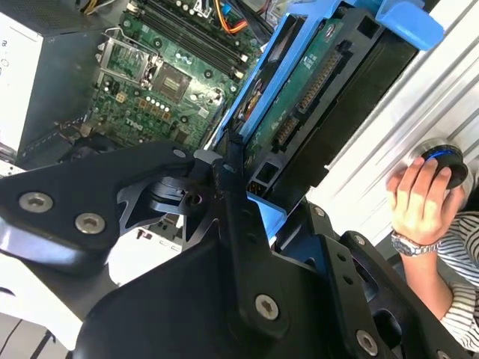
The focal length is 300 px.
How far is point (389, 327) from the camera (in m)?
0.10
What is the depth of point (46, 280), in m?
0.06
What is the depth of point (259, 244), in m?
0.08
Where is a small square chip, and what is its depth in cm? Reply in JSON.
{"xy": [172, 82], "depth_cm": 40.4}
